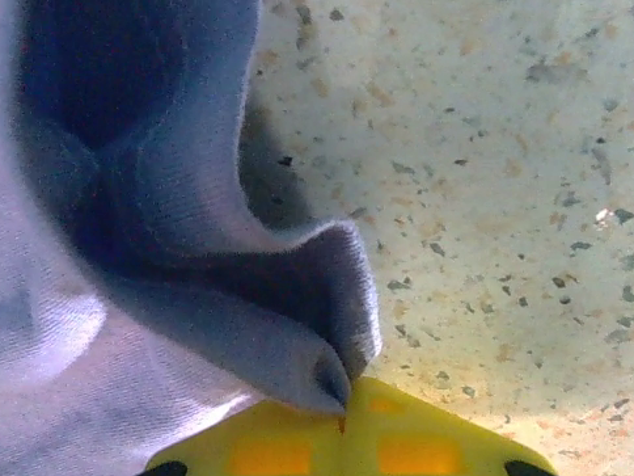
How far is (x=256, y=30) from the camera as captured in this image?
68 mm

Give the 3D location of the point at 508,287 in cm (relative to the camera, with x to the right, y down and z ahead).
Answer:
(3.0, 0.8, 7.9)

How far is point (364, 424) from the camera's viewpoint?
2.91 inches

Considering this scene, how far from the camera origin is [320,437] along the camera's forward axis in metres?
0.071

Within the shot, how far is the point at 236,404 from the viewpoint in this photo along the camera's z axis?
0.096m

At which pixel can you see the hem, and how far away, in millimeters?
(309, 354), 85 millimeters

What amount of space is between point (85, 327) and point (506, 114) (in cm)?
8.2

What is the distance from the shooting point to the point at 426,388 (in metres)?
0.092

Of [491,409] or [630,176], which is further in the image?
[491,409]

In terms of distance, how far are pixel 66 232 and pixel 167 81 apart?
2.9 centimetres

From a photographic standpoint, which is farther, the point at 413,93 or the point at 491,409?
the point at 491,409

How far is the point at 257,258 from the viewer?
84mm

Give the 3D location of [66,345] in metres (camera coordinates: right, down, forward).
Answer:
(-0.048, 0.020, 0.100)

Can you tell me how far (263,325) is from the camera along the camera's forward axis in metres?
0.086

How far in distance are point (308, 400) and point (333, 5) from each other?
5.7cm

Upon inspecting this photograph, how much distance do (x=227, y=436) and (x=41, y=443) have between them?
0.075m

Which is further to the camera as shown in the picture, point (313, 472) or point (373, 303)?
point (373, 303)

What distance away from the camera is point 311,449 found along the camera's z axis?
0.069 meters
